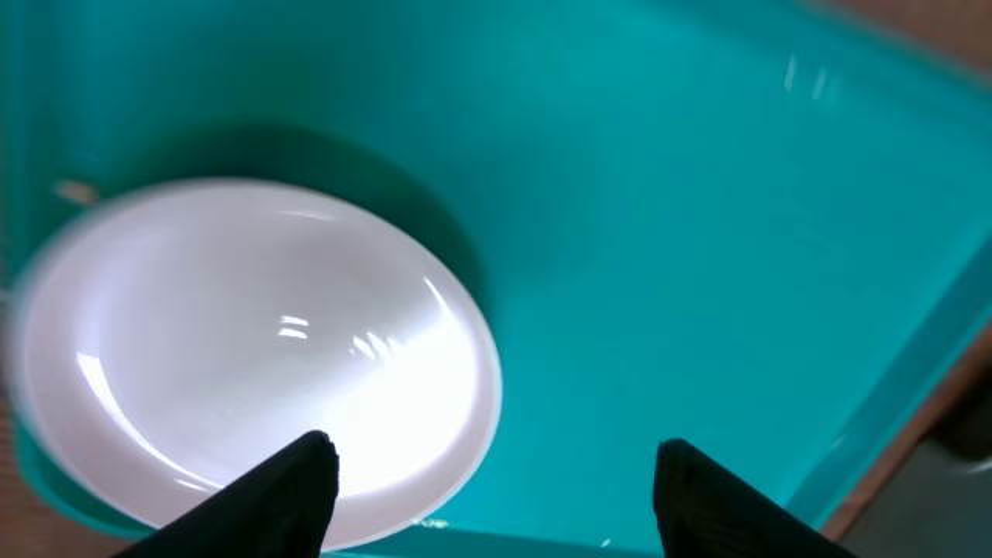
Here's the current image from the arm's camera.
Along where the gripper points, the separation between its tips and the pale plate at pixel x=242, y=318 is 114 millimeters.
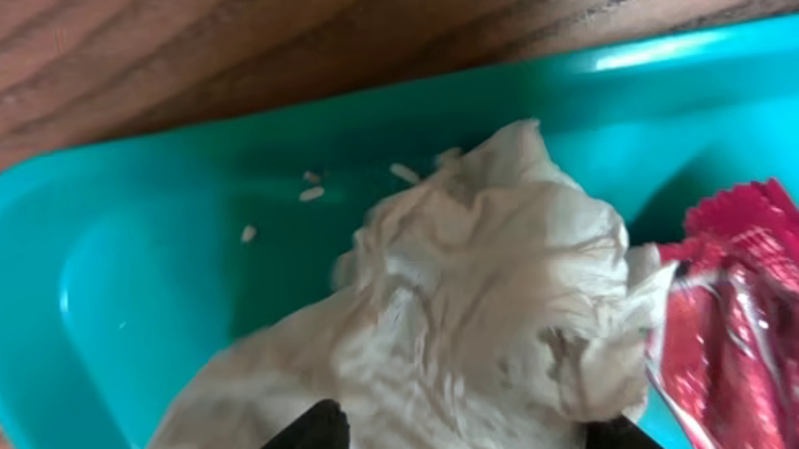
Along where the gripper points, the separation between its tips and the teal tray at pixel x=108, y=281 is 36 millimeters.
